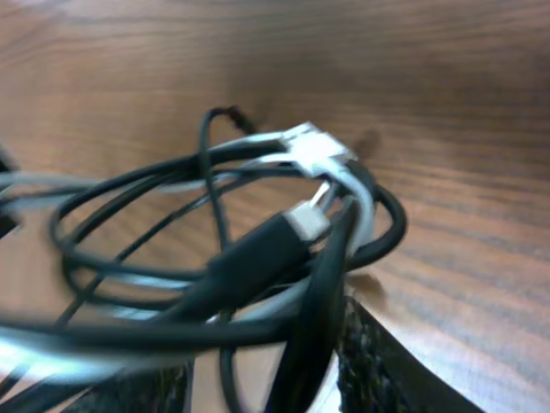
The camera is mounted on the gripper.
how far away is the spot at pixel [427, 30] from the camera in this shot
0.203 m

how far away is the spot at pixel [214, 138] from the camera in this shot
0.281 m

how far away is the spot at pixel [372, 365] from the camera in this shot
0.065 m

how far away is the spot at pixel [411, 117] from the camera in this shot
0.203 m

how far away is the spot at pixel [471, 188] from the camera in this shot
0.184 m

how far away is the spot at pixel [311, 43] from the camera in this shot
0.243 m

